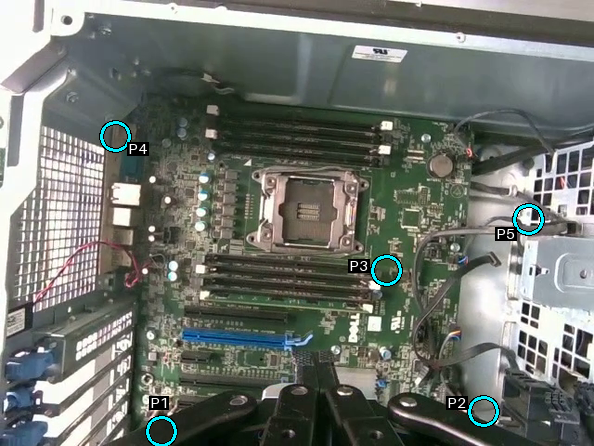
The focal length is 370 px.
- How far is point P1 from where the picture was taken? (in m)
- Somewhere near 0.083 metres.
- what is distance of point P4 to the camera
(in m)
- Around 0.300 metres.
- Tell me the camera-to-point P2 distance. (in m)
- It's 0.351 metres away.
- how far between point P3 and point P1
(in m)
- They're about 0.274 metres apart.
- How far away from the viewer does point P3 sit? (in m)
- That's 0.333 metres.
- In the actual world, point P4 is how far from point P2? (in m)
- I get 0.420 metres.
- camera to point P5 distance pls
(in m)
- Around 0.339 metres.
